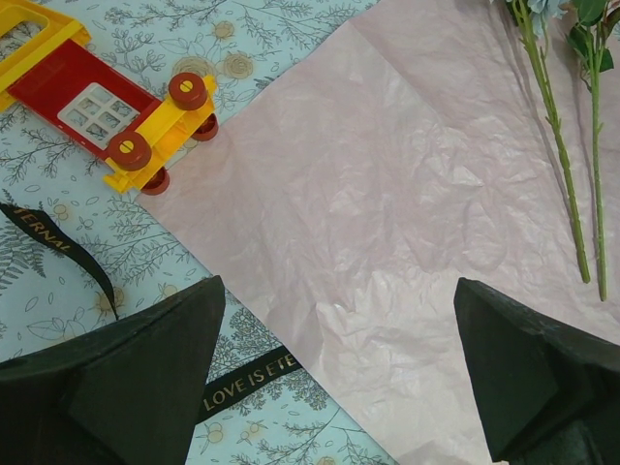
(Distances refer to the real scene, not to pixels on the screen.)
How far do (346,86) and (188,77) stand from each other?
0.506ft

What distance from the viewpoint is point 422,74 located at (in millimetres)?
423

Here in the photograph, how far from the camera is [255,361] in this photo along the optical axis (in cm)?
34.5

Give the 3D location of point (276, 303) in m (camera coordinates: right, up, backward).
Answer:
(-0.028, -0.061, -0.357)

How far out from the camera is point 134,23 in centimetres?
39.3

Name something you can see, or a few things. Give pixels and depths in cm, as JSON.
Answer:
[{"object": "black ribbon", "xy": [247, 377], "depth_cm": 34.0}]

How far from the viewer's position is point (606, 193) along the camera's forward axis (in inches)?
16.65

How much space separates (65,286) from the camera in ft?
1.116

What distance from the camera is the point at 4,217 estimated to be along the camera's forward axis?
34.5 centimetres

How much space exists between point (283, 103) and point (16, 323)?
281mm

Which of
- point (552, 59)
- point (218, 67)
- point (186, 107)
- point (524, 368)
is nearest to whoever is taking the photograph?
point (524, 368)

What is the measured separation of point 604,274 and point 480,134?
0.194m

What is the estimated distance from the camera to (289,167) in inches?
15.10

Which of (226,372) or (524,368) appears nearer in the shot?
(524,368)

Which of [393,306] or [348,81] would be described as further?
[348,81]

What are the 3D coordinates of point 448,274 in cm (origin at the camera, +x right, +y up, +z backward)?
(13.0, -4.0, -38.1)

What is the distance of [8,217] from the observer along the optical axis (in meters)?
0.327

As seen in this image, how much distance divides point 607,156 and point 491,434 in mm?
451
